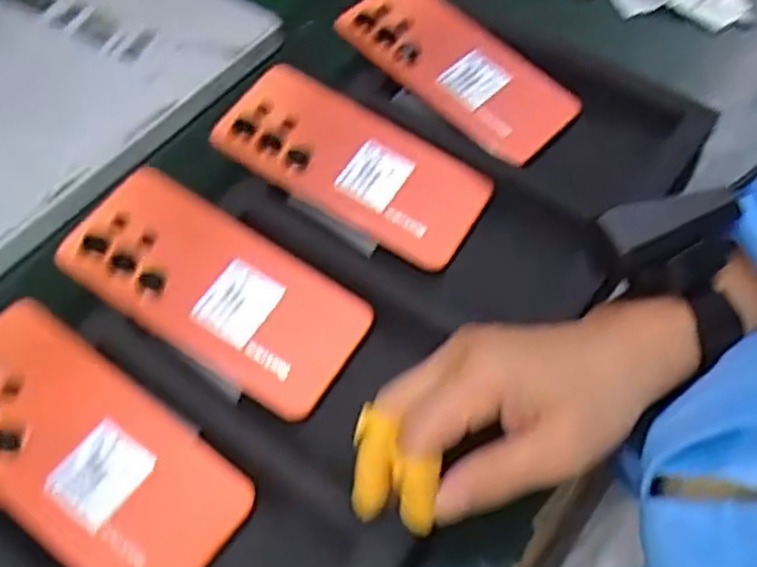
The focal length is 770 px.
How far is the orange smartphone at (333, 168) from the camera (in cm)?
48.9
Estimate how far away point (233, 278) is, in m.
0.43
